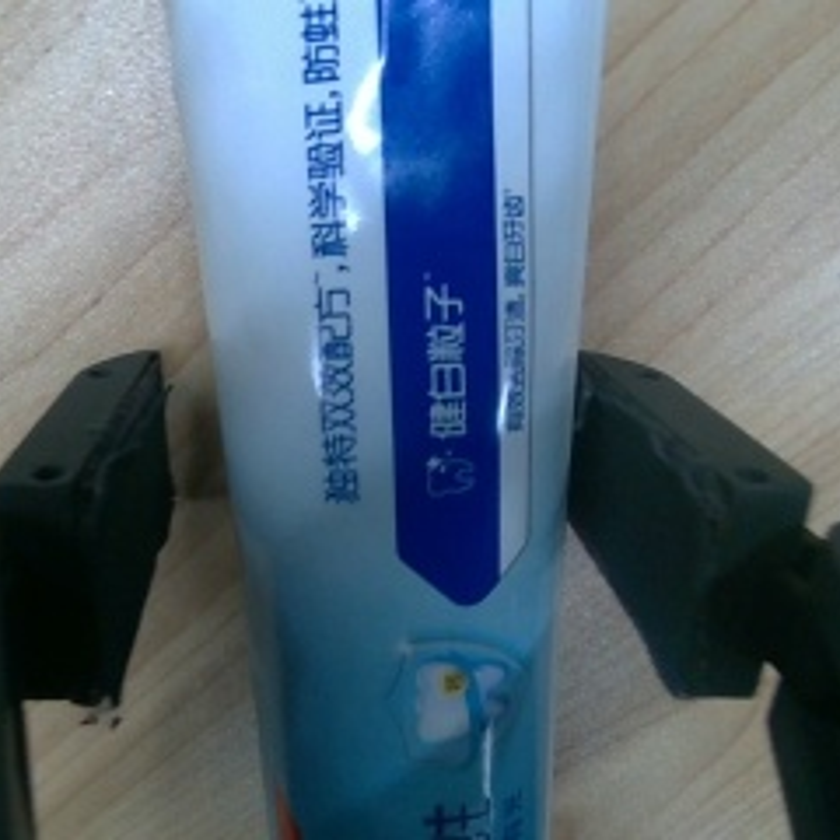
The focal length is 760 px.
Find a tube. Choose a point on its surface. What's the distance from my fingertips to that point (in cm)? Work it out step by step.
Where the fingertips would meet: pixel (386, 433), depth ≈ 11.2 cm
Tube: pixel (383, 316), depth ≈ 7.5 cm
Ahead = object depth − fingertip depth = 7.5 − 11.2 = -3.7 cm
Right of the fingertips ≈ -0.4 cm
Down from the fingertips ≈ -1.2 cm
Distance = √(ahead² + right² + down²) = √((-3.7)² + (-0.4)² + (-1.2)²) = 3.9 cm
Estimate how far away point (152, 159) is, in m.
0.097
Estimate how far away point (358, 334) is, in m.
0.072
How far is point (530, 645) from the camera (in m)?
0.080
